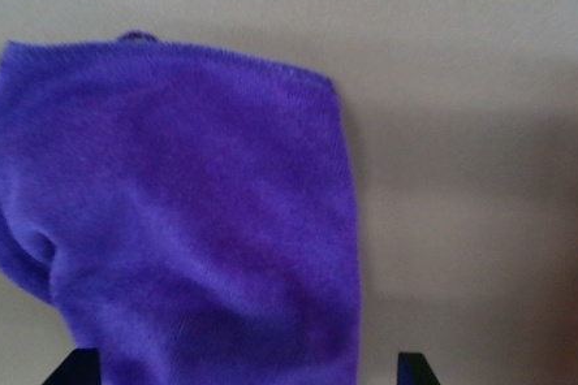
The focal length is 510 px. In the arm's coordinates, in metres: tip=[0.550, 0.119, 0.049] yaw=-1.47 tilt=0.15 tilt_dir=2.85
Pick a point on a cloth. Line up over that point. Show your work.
Cloth: at (194, 255)
Spot straight below the gripper: (260, 323)
Error right in the image ≈ -0.023 m
Error up in the image ≈ 0.027 m
Image right, in the arm's axes = (cos(yaw), sin(yaw)) = (cos(-1.47), sin(-1.47)) = (0.101, -0.995)
Image up, in the arm's axes = (-sin(yaw), cos(yaw)) = (0.995, 0.101)
Move = error right × image right + error up × image up = -0.023 × (0.101, -0.995) + 0.027 × (0.995, 0.101) = (0.025, 0.026) m
Target = tip + move = (0.550, 0.119) + (0.025, 0.026) = (0.575, 0.145) m
Length of the move = √(0.025² + 0.026²) = 0.036 m
Already lined up (within 0.02 m)? 0.036 ≥ 0.02, so no
